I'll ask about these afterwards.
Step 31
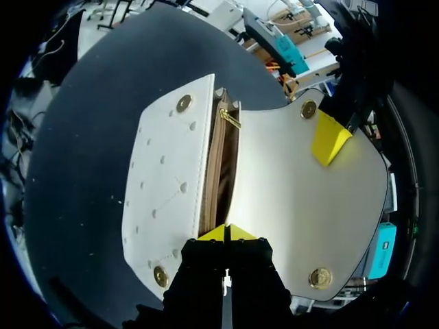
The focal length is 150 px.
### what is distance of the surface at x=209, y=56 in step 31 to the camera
about 30.0cm

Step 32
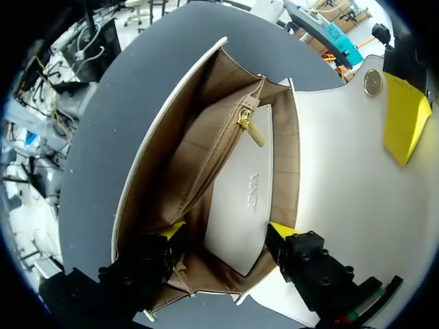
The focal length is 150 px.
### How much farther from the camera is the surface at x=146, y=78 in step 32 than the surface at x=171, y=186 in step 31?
6.0cm

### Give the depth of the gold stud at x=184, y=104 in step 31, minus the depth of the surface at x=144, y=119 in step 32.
-4.0cm

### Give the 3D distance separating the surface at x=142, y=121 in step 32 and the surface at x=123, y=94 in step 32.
about 6.6cm

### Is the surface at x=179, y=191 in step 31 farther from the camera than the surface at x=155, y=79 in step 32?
no

